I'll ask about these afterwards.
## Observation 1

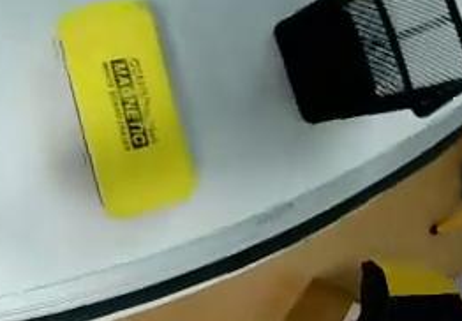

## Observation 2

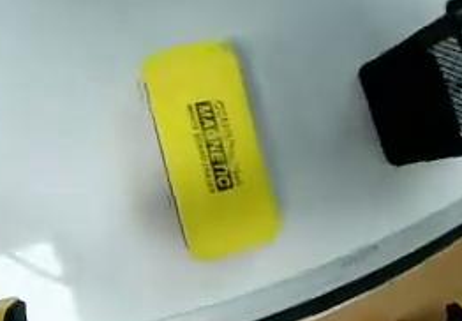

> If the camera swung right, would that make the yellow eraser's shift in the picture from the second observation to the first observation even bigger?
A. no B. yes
B. yes
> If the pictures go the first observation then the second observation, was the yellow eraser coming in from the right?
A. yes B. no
B. no
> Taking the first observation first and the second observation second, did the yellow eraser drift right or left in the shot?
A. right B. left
A. right
